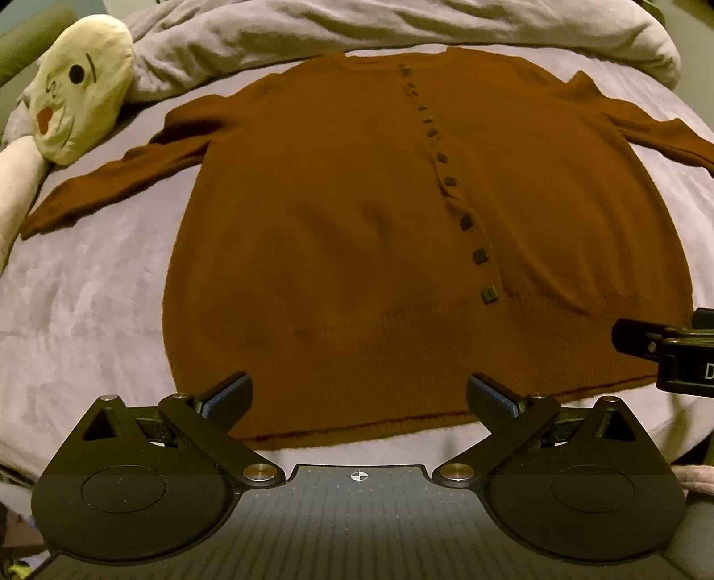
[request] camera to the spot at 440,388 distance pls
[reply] approximately 7.2 inches
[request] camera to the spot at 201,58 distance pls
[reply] approximately 16.4 inches
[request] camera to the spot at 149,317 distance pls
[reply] approximately 8.8 inches
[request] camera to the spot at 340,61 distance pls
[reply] approximately 15.8 inches
